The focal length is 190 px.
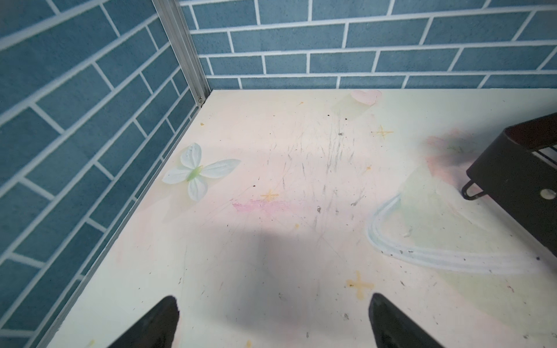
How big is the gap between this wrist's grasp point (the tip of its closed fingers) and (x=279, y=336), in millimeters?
107

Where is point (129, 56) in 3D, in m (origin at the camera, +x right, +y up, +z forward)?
(-0.224, 0.198, 0.309)

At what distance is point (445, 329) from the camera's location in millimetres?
162

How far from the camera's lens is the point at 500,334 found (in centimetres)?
15.6

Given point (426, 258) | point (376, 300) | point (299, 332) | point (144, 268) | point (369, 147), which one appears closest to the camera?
point (376, 300)

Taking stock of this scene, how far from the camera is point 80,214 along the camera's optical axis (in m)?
0.265

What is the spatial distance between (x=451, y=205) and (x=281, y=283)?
209 mm

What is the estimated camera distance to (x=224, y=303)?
0.194 m

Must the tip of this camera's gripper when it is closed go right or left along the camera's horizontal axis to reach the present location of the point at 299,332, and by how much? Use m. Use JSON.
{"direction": "right", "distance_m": 0.026}

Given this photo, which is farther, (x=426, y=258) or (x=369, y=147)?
(x=369, y=147)

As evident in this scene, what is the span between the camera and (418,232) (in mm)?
209

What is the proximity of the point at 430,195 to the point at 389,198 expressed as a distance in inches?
1.82

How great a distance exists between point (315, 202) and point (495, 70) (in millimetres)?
397

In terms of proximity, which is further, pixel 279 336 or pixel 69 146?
pixel 69 146

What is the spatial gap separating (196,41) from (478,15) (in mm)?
480

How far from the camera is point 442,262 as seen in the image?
19.0 cm

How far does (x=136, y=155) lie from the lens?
0.340 m

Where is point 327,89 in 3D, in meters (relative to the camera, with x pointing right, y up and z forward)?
(0.111, 0.186, 0.386)

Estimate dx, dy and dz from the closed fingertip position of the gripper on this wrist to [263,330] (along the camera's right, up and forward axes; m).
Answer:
(-0.006, -0.068, 0.084)

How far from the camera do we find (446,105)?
31.6 cm

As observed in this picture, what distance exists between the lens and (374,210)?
0.755 feet

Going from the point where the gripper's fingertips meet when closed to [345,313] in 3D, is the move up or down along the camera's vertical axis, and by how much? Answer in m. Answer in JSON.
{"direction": "down", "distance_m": 0.053}

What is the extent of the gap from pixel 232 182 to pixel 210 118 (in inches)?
6.74

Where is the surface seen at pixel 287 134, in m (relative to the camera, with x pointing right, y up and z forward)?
(0.028, 0.087, 0.328)

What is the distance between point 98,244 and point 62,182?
9.7cm

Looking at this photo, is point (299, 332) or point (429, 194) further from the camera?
point (429, 194)

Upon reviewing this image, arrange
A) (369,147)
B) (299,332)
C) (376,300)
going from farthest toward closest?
1. (369,147)
2. (299,332)
3. (376,300)
